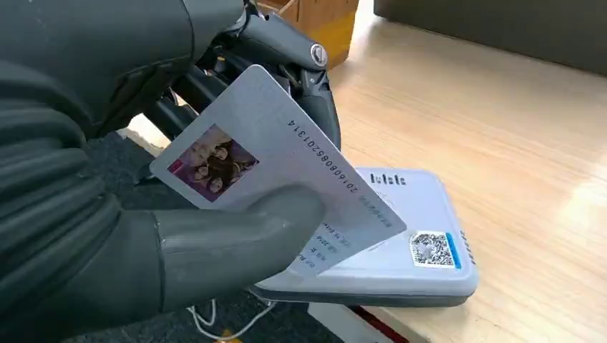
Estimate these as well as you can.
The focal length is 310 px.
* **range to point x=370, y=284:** 14 cm
